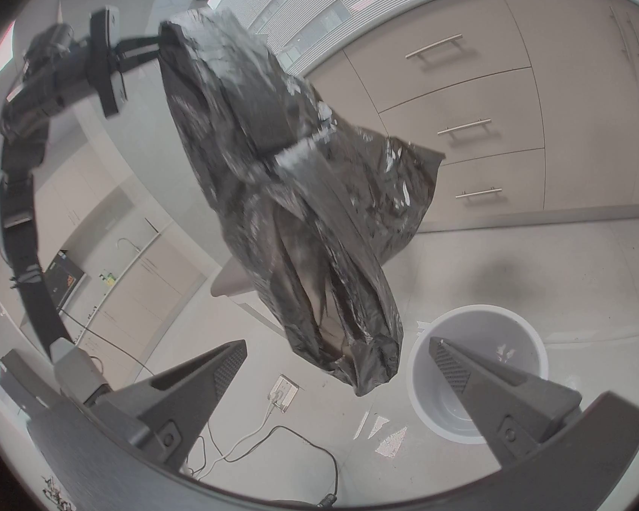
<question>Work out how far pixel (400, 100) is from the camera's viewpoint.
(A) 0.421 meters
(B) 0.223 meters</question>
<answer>A</answer>
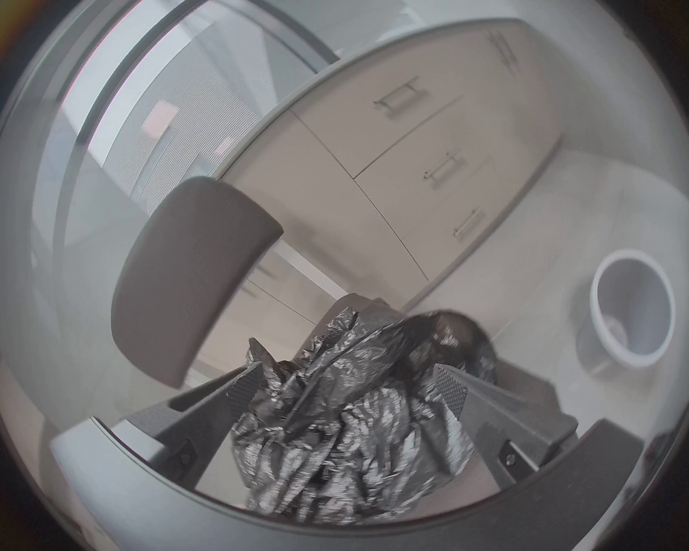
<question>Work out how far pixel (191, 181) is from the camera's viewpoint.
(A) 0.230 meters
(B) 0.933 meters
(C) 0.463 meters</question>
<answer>A</answer>
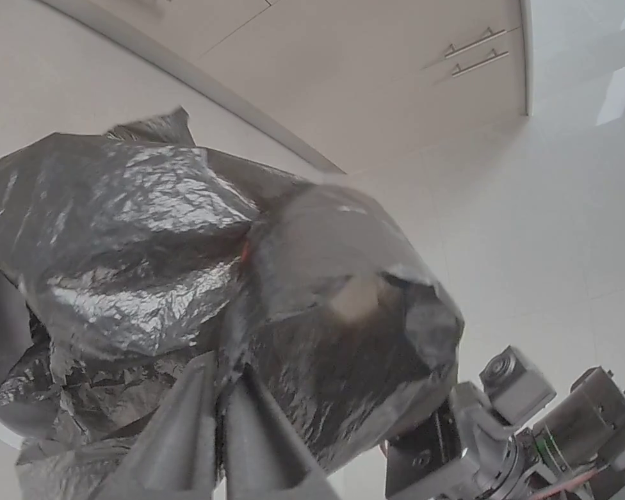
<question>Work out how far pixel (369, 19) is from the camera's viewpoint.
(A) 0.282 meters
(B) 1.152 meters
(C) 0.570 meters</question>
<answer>C</answer>
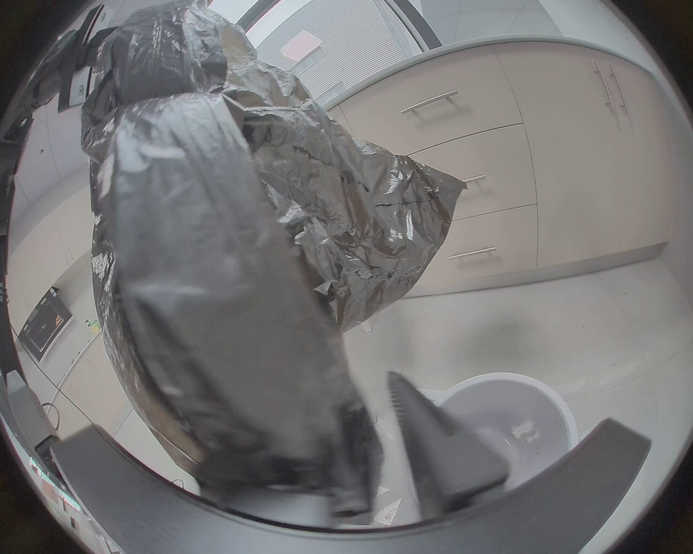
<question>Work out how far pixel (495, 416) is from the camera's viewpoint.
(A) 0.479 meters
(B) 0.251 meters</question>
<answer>B</answer>
